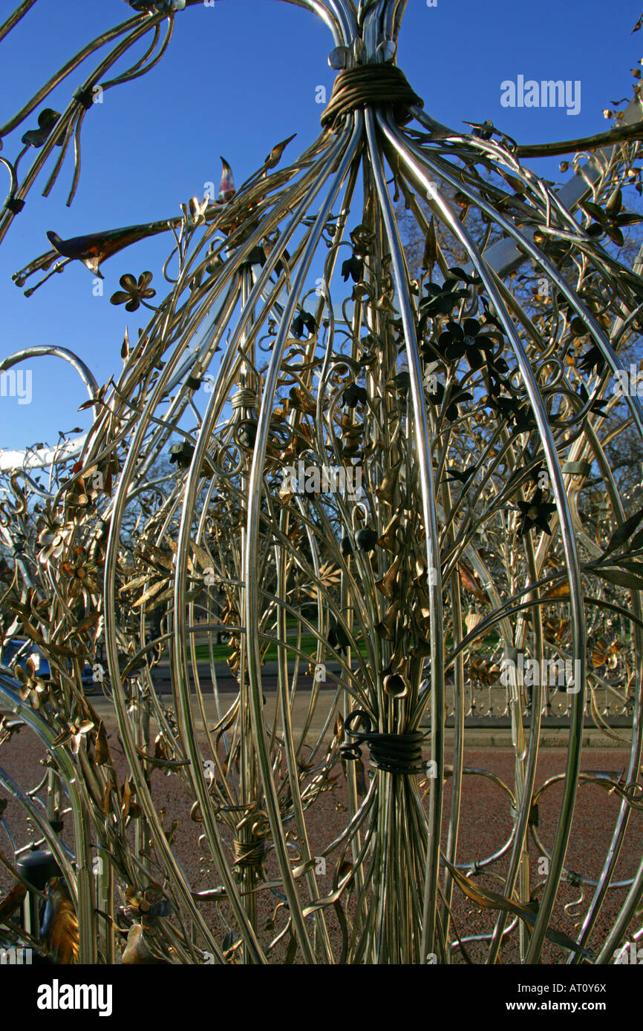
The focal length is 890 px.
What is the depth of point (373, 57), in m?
1.63
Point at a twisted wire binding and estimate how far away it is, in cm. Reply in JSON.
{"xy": [370, 93], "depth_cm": 159.2}
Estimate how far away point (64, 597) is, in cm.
168.6
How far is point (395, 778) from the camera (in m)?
1.61
